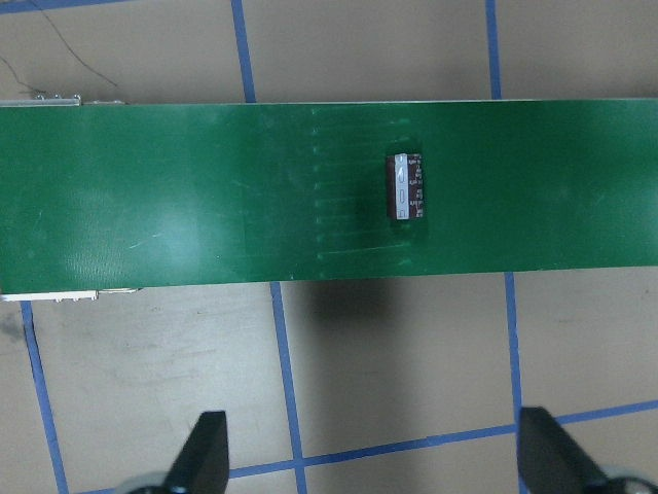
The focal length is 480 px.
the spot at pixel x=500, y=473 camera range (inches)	20.6
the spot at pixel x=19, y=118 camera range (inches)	14.8
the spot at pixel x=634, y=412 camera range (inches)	20.9
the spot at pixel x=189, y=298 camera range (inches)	18.6
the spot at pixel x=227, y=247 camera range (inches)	15.9
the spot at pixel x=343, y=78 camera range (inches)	18.2
